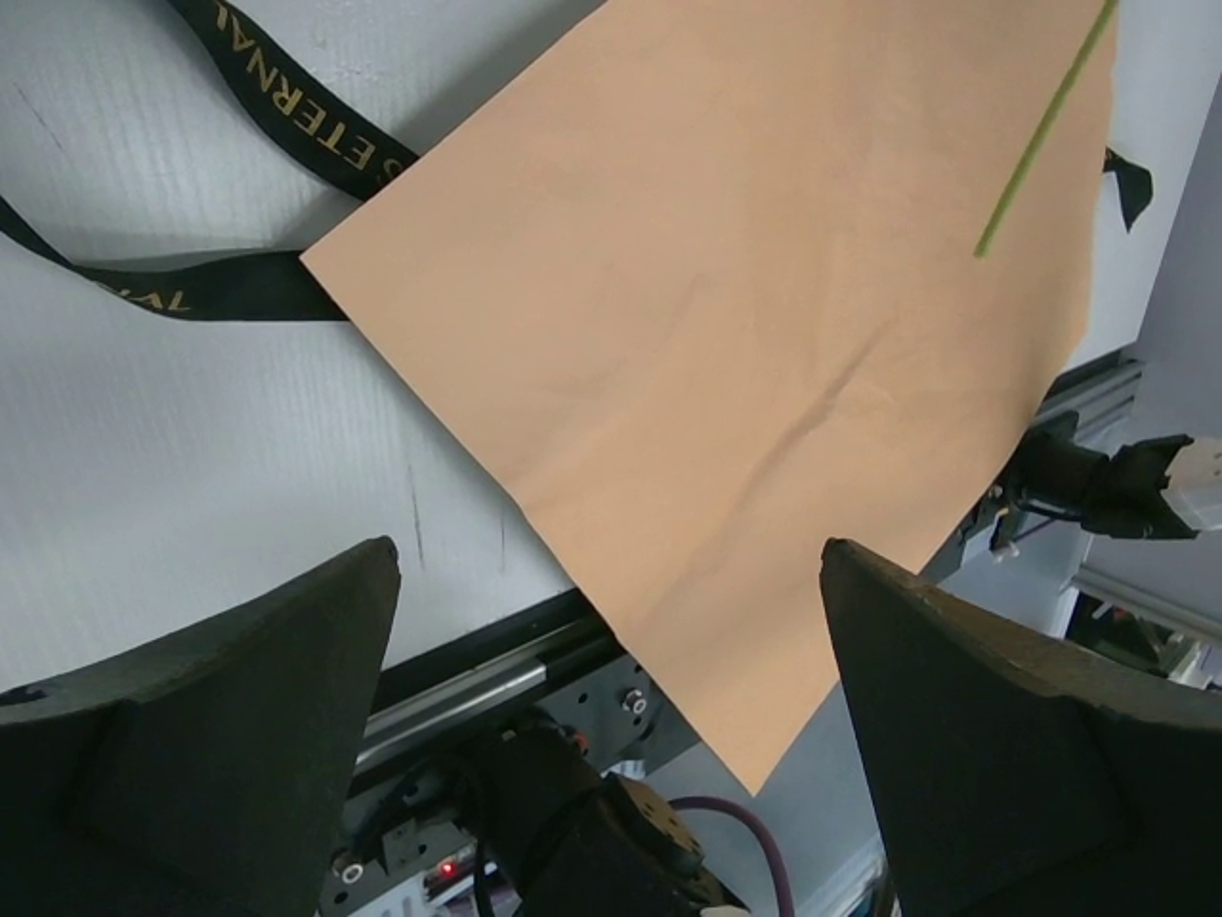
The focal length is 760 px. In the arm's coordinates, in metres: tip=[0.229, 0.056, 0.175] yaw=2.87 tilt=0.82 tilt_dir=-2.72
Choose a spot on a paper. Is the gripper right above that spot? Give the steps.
Paper: at (680, 285)
Going straight down, the gripper lands at: (313, 378)
Offset right in the image ≈ 0.169 m
Offset up in the image ≈ 0.014 m
Image right, in the arm's axes = (cos(yaw), sin(yaw)) = (cos(2.87), sin(2.87)) = (-0.963, 0.268)
Image up, in the arm's axes = (-sin(yaw), cos(yaw)) = (-0.268, -0.963)
Move = offset right · image right + offset up · image up = 0.169 · (-0.963, 0.268) + 0.014 · (-0.268, -0.963) = (-0.166, 0.032) m
Goal = tip + move = (0.229, 0.056) + (-0.166, 0.032) = (0.063, 0.088) m
Length of the move = √((-0.166)² + 0.032²) = 0.169 m
Lined up (within 0.02 m)? 0.169 ≥ 0.02, so no
